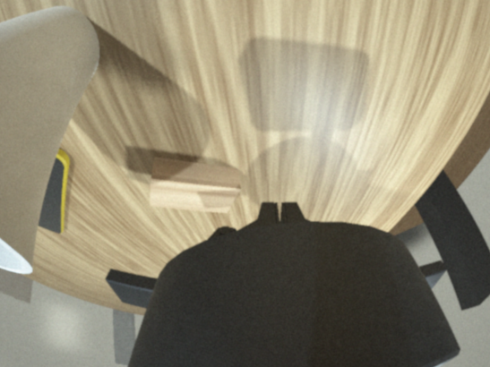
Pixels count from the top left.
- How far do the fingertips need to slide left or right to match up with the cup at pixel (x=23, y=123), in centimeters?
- left: 6.6cm
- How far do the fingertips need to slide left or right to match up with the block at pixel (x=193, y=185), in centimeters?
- left: 5.2cm
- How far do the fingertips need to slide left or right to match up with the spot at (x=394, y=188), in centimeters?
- right: 16.5cm
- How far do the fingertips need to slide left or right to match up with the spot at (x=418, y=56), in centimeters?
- right: 9.9cm
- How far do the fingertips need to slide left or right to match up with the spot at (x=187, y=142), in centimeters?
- left: 5.4cm
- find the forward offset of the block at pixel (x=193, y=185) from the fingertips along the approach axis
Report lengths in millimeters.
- 34mm
